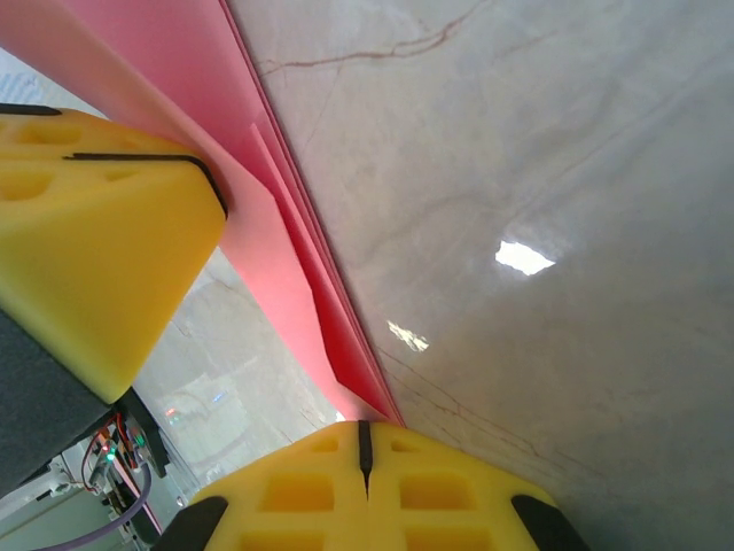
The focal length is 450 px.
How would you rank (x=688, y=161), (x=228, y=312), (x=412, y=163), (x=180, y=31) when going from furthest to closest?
(x=228, y=312) > (x=180, y=31) > (x=412, y=163) > (x=688, y=161)

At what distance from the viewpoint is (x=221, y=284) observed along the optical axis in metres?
0.128

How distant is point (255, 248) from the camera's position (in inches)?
3.81

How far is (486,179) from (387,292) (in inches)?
1.10

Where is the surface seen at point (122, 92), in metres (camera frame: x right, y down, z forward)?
(-0.052, -0.040, 0.096)

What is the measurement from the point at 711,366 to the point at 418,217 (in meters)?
0.037

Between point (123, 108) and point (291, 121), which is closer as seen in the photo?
point (291, 121)

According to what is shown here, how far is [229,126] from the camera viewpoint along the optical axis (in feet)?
0.278

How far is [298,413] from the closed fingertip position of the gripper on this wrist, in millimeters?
35

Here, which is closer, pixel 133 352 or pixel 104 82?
pixel 133 352

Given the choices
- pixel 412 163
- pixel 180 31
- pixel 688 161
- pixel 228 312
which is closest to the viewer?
pixel 688 161

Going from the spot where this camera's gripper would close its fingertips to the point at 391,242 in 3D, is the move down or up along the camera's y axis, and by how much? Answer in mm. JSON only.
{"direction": "up", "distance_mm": 40}

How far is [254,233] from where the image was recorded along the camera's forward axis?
0.308 feet

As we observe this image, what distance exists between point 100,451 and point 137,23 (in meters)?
0.442

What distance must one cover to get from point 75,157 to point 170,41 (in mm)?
29

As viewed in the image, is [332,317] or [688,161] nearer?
[688,161]

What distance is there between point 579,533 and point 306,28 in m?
0.082

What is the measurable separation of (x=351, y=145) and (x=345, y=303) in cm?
3.0

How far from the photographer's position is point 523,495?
6.2cm

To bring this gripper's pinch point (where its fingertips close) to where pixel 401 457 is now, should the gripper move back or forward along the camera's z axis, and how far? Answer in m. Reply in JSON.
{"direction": "back", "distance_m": 0.019}

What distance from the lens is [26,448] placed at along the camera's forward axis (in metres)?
0.070

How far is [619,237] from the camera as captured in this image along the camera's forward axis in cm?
4.4

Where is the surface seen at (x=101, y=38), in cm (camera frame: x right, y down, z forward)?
(-5.4, -4.9, 9.2)

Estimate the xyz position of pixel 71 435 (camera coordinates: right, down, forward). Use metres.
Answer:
(-0.048, 0.026, 0.074)

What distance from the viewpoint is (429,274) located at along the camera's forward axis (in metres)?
0.065

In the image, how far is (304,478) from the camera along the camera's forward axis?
0.069m

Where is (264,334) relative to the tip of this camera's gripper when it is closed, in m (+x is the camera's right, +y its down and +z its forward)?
(-0.027, -0.020, 0.026)
